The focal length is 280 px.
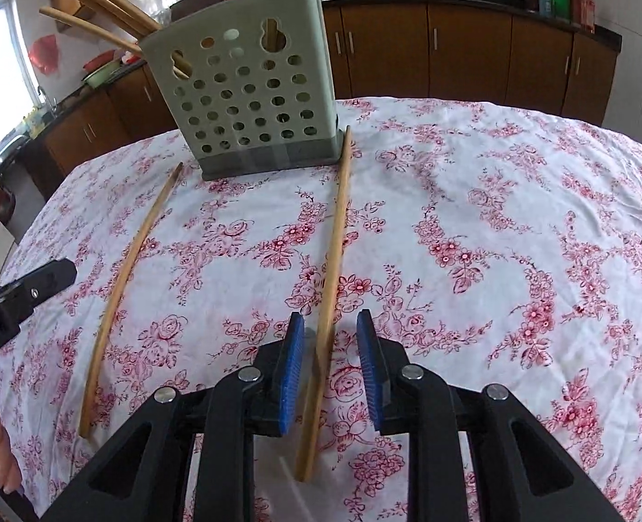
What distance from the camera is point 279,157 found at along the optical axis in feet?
0.700

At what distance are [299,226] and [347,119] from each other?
5.95 inches

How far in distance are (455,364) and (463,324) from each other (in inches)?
0.83

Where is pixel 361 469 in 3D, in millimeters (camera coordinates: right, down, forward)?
(16, 85, 91)

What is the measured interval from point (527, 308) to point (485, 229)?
0.057 m

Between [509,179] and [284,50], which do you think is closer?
[284,50]

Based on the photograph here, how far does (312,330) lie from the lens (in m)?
0.134

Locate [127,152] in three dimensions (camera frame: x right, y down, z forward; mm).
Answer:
(-310, -167, 346)

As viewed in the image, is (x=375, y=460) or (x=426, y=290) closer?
(x=375, y=460)

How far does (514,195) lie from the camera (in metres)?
0.166

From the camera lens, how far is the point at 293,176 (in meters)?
0.214

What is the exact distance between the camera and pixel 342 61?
41.33 inches

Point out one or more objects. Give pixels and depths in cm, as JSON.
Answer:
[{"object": "floral tablecloth", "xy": [513, 226], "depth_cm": 15.1}, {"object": "loose wooden chopstick", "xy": [332, 282], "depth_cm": 14.4}, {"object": "perforated grey-green plastic utensil holder", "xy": [244, 93], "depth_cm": 16.8}]

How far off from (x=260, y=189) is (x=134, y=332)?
0.139 meters

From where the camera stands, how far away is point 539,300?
117 mm

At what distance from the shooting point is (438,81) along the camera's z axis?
1.043 m

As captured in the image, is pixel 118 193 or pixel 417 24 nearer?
pixel 118 193

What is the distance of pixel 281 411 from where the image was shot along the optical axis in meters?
0.071
